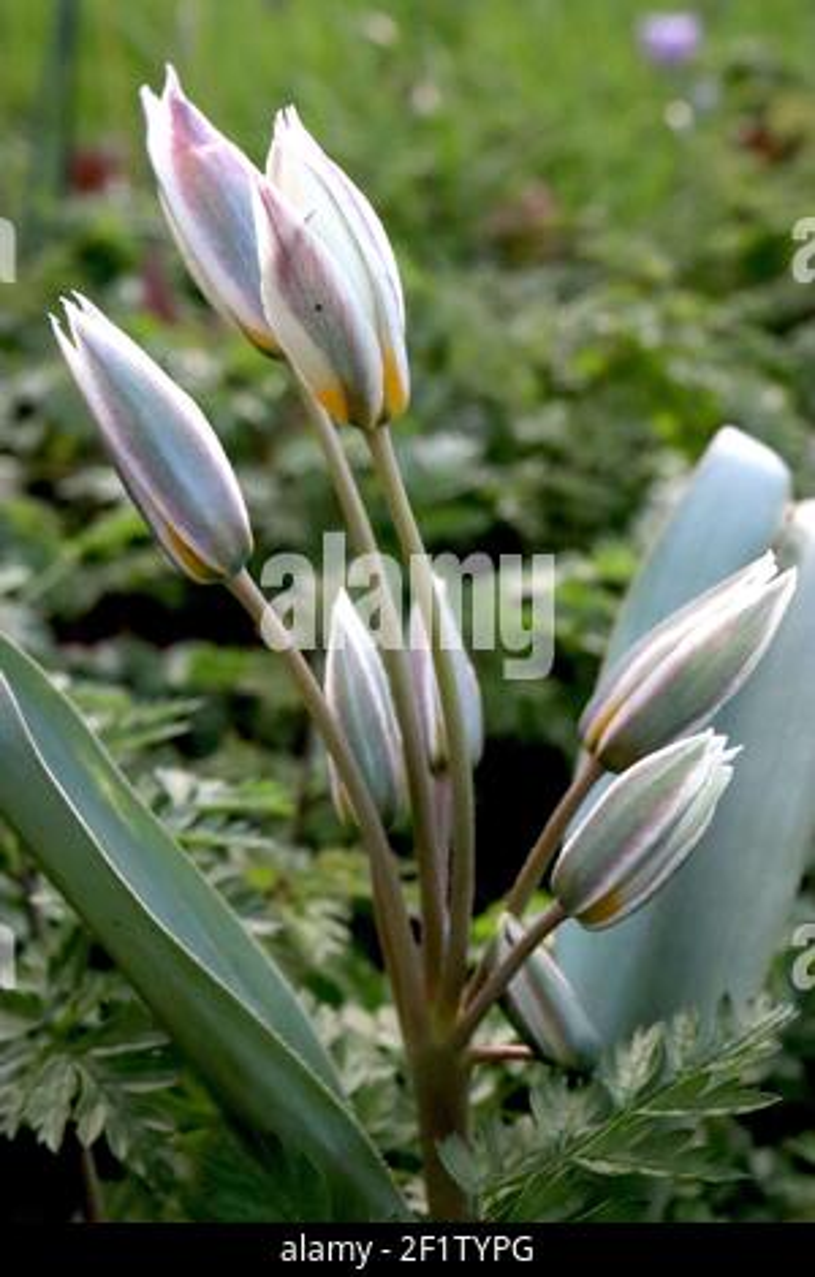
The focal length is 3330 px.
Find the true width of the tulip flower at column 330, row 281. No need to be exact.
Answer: Looks like 16 mm.
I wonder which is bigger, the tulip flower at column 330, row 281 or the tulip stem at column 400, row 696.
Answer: Probably the tulip stem.
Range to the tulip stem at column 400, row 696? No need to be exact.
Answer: Maybe 409 mm.
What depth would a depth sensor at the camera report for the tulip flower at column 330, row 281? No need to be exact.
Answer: Around 386 mm.
